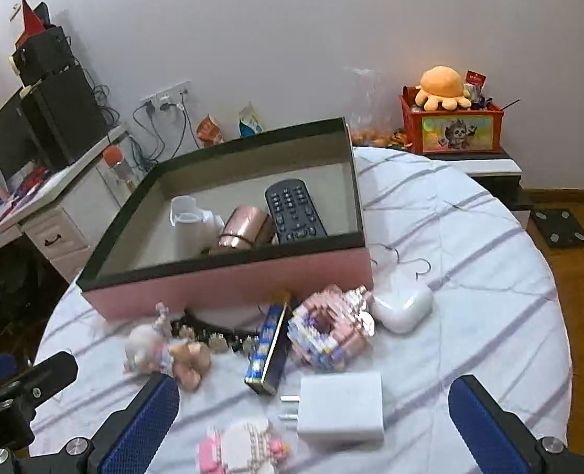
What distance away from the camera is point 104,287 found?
27.1 cm

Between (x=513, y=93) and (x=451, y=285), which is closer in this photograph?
(x=451, y=285)

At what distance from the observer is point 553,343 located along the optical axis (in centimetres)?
16.2

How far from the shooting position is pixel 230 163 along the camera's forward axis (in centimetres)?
43.7

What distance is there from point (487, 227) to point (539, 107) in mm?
1215

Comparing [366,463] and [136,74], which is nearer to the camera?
[366,463]

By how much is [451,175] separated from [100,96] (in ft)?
4.707

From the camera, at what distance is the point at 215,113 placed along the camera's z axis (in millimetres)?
1219

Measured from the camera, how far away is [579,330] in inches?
28.89

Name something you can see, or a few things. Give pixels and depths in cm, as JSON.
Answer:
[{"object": "red toy crate", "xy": [451, 129], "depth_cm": 91.6}, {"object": "charger", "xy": [342, 412], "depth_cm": 15.8}, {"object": "box", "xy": [224, 286], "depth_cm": 25.5}, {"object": "white earbud case", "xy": [401, 305], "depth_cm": 20.7}, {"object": "scale", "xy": [561, 228], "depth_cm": 107.2}]

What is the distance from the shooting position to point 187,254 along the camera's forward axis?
0.320 m

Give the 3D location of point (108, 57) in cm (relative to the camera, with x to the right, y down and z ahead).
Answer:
(-77.2, -78.8, 105.3)

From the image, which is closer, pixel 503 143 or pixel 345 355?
pixel 345 355

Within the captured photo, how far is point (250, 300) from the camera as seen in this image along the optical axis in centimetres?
26.3

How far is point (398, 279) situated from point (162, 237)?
0.290 metres

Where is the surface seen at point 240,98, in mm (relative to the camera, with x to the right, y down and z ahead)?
(-203, -544, 1170)

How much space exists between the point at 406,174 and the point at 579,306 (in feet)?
3.385

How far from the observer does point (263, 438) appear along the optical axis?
157 mm
